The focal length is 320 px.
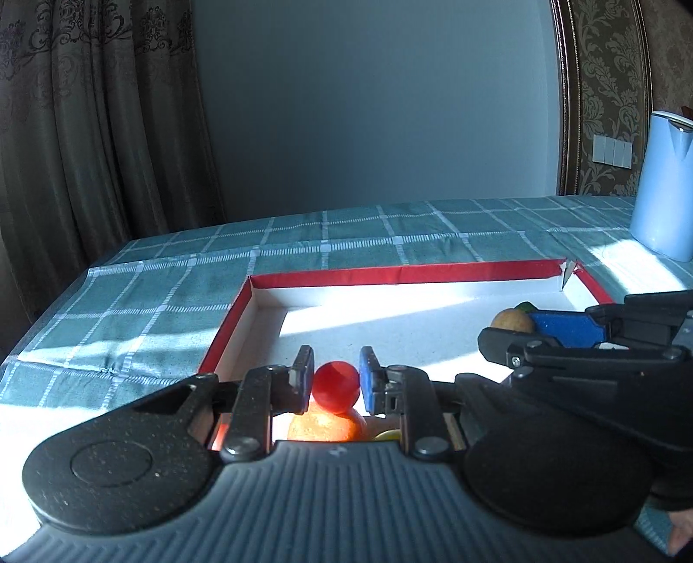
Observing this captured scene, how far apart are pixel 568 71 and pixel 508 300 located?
89.0cm

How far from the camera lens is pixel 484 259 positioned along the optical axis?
351 millimetres

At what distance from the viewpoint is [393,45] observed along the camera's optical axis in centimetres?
81.5

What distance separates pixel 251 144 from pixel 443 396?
3.799 ft

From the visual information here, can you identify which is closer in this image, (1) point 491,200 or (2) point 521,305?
(2) point 521,305

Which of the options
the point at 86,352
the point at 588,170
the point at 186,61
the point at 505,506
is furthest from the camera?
the point at 186,61

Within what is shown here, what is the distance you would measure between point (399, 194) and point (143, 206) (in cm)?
81.1

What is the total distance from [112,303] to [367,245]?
33.6 centimetres

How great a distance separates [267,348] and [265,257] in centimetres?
17.2

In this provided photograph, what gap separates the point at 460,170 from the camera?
0.97m

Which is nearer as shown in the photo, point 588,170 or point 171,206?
point 588,170

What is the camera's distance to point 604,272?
0.29m

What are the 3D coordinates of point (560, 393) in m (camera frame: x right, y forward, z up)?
(0.074, 0.083, -0.039)

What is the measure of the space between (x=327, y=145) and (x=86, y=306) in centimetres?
89.1

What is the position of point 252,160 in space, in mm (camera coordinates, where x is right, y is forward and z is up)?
(-310, 1100, 418)

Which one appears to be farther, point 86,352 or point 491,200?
point 491,200

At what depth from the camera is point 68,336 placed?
276mm

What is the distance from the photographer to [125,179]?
0.73 metres

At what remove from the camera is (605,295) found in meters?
0.21

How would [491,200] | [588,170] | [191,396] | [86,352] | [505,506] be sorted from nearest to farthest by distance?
[505,506], [191,396], [86,352], [491,200], [588,170]

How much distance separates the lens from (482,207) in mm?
510

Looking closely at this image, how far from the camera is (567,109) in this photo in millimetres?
685

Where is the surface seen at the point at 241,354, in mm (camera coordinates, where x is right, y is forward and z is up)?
(-76, 243, -63)
